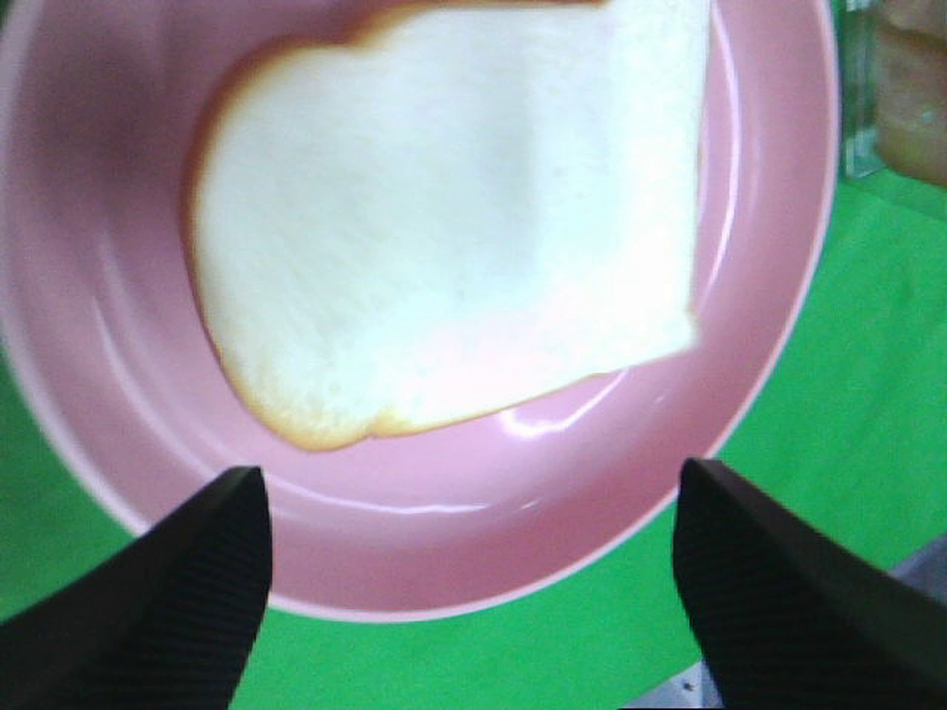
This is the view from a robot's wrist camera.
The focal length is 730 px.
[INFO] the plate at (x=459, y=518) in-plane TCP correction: Left by 0.2 centimeters and down by 5.6 centimeters.
